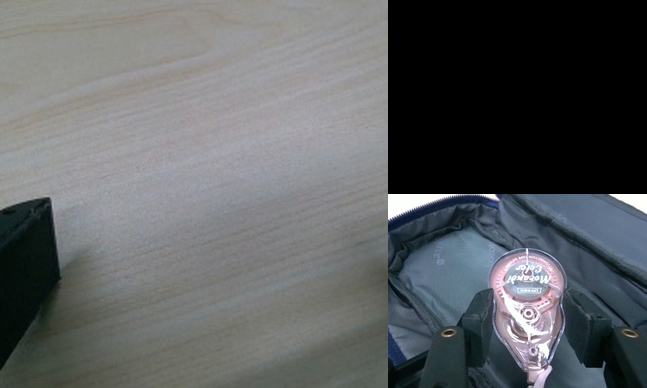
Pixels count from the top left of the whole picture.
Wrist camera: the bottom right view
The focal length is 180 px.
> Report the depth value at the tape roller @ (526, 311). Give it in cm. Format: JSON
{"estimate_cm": 9.2}
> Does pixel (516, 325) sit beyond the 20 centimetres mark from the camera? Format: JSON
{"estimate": false}
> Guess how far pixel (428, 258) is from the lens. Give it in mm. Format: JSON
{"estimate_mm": 156}
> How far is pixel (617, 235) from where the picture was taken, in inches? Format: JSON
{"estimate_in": 5.2}
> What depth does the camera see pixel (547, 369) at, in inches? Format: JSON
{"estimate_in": 3.3}
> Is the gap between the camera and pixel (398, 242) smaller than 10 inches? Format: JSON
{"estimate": true}
